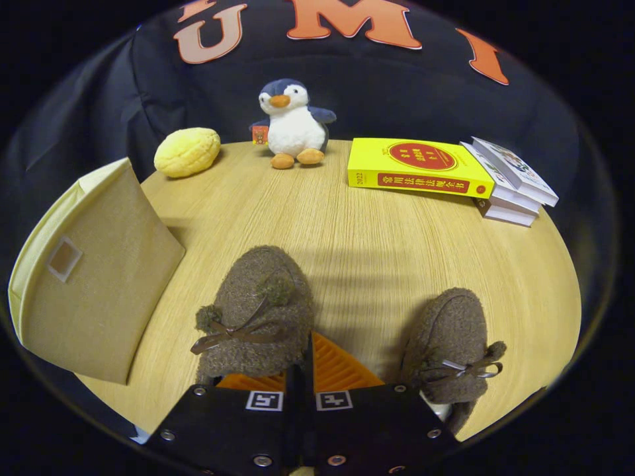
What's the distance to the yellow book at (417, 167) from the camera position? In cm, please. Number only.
32.2

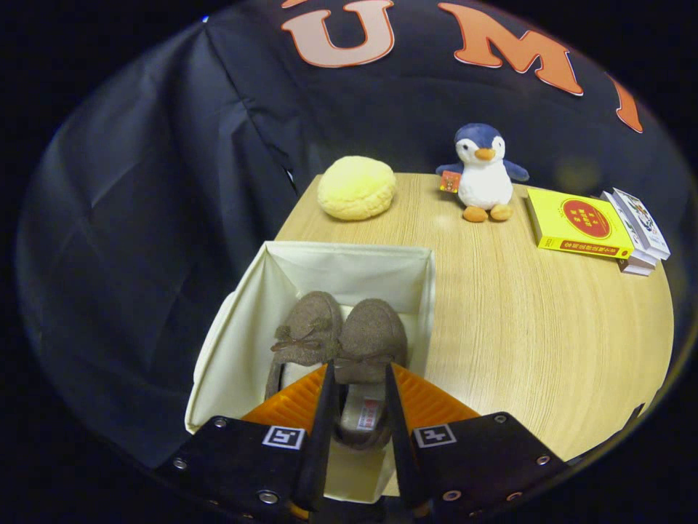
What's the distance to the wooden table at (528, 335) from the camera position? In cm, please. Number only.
27.6

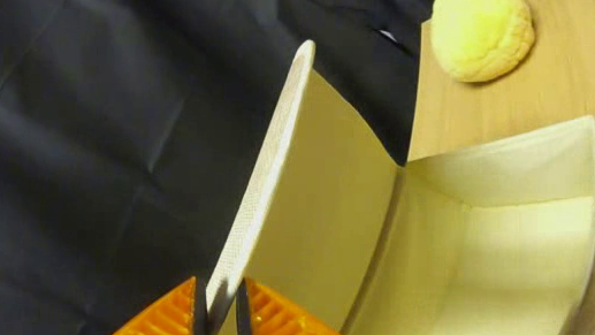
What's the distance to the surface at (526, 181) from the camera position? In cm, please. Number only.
30.9

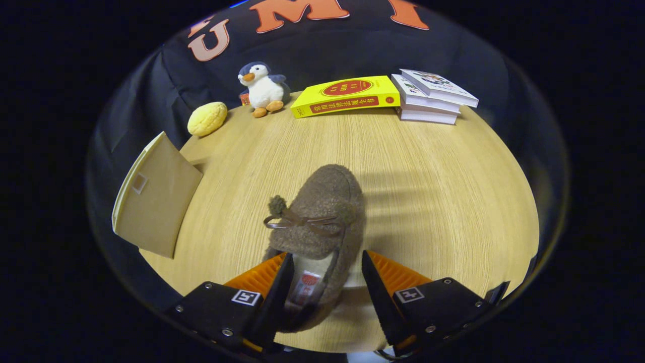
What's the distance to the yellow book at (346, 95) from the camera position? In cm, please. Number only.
31.8

